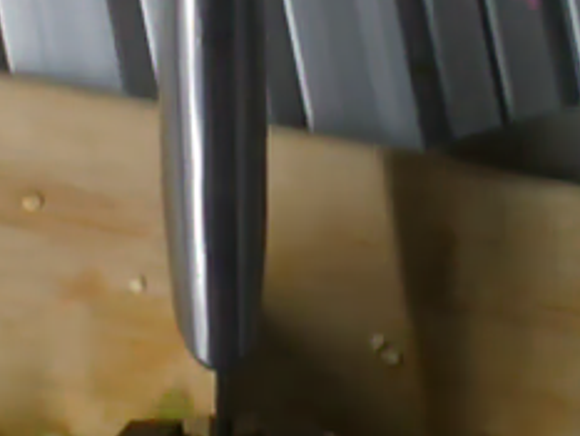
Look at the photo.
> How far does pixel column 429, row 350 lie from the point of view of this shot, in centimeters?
around 27.5 cm
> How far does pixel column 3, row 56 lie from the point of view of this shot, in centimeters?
around 29.0 cm
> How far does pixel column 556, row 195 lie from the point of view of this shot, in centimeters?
around 27.3 cm
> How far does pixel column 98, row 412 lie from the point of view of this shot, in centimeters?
around 26.2 cm
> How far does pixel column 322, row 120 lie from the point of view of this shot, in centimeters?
around 29.1 cm
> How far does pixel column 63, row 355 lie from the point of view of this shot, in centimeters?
around 26.1 cm
